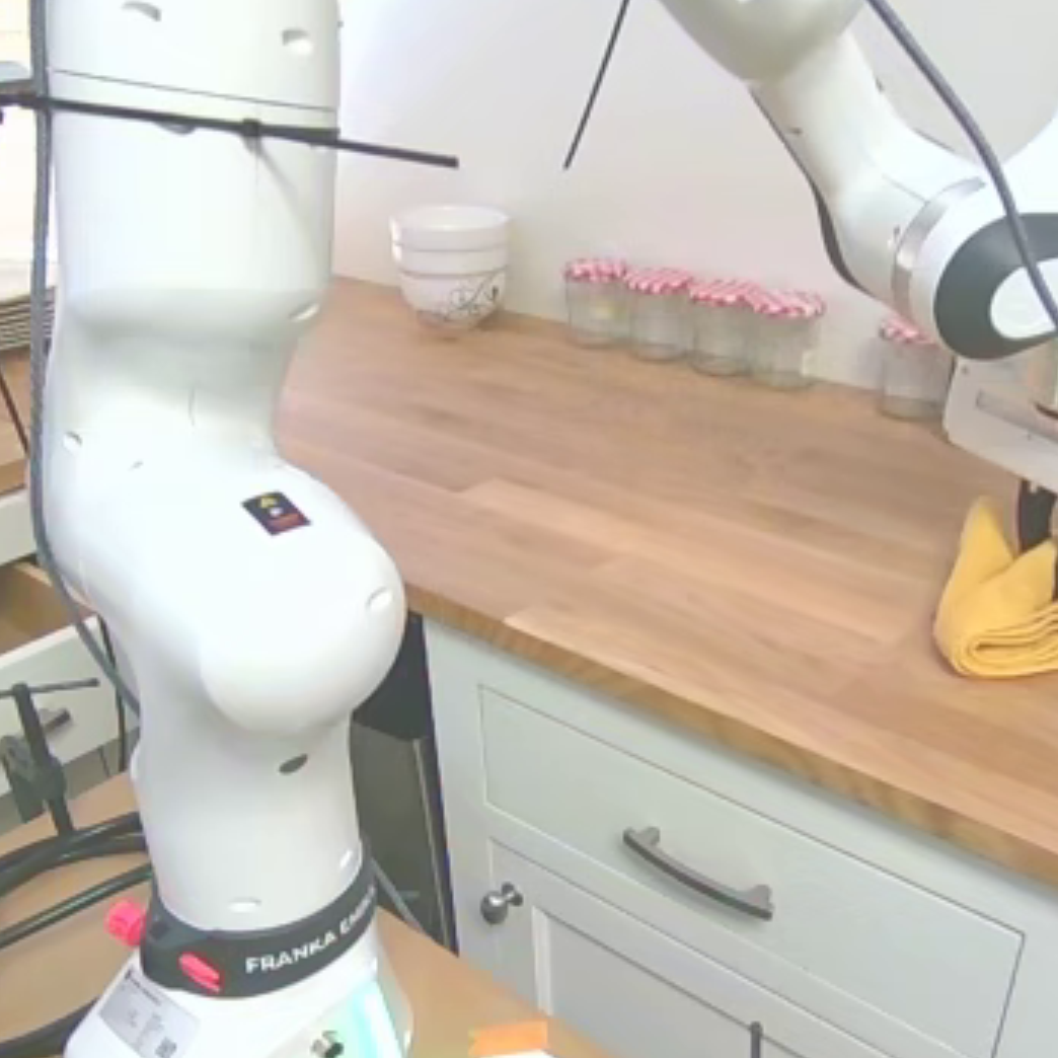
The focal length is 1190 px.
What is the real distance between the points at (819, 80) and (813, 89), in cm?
0.5
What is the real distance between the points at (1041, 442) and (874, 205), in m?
0.204
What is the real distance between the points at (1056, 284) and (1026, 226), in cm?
3.7
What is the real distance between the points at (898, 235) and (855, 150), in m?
0.062
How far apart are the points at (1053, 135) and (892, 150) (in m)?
0.097
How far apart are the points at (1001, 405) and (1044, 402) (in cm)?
6.9
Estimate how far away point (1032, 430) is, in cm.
80.7
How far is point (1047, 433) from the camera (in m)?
0.800
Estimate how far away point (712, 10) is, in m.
0.535
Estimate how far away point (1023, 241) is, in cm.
63.9
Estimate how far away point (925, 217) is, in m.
0.675
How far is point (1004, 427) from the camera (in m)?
0.825
